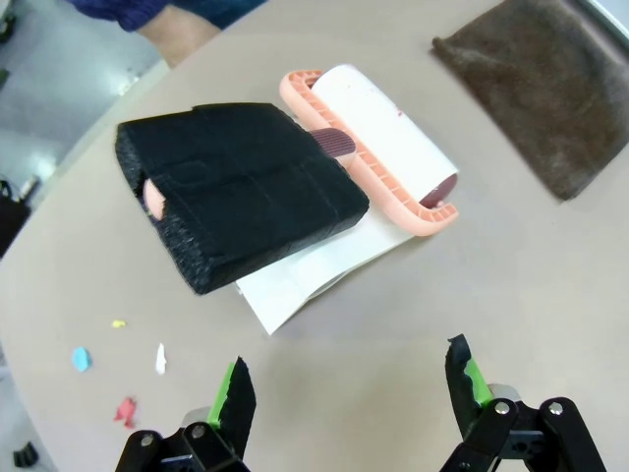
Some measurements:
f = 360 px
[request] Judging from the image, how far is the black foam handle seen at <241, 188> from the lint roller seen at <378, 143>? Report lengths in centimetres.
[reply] 10.2cm
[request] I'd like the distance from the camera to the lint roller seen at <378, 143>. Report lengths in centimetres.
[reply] 19.8cm
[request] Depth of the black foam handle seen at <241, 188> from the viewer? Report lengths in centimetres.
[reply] 12.8cm
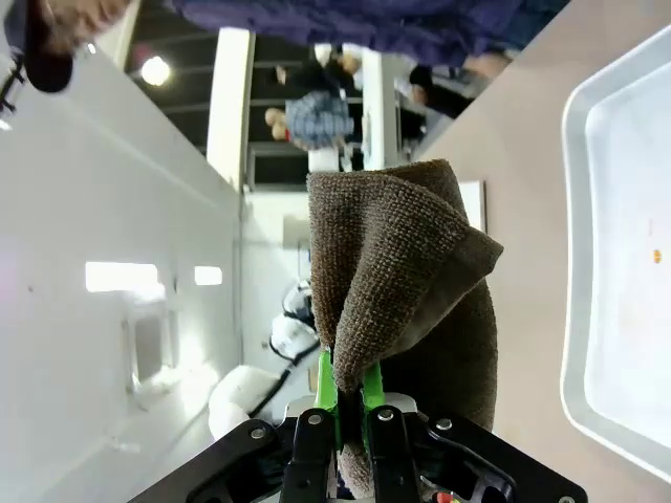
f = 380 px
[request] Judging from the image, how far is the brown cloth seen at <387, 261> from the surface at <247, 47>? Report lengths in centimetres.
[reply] 633.7cm
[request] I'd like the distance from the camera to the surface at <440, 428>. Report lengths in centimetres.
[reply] 9.3cm
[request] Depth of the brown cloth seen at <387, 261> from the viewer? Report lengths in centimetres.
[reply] 11.8cm
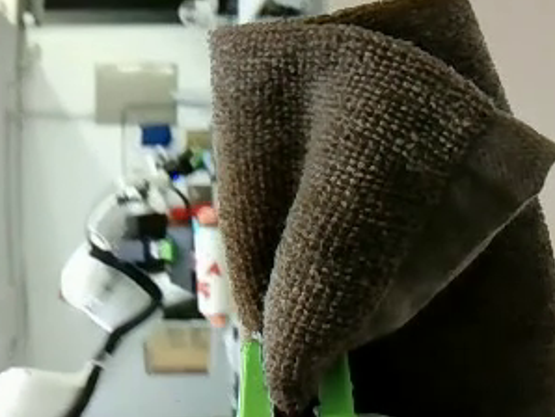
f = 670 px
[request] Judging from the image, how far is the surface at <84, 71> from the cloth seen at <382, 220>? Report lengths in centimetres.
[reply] 590.9cm
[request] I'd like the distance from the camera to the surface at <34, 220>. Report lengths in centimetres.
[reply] 565.1cm
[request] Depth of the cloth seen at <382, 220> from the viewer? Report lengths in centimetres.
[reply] 11.7cm
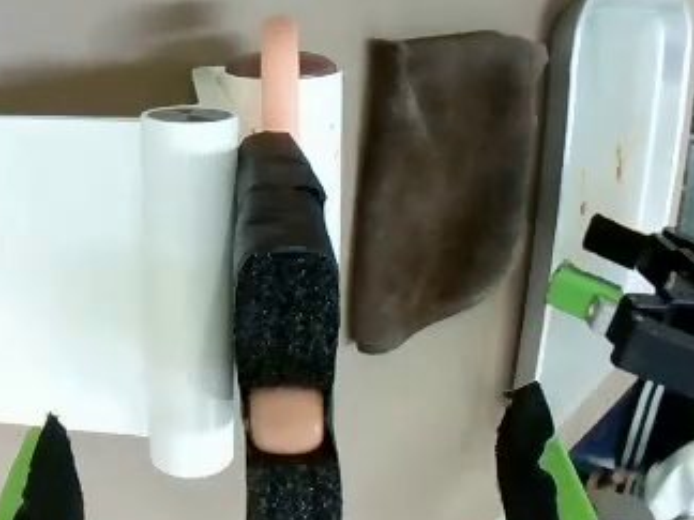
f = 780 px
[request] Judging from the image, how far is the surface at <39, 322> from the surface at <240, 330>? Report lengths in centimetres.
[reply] 10.1cm
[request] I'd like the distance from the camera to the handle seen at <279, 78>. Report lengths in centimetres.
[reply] 23.8cm
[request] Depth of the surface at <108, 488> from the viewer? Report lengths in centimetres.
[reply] 31.4cm
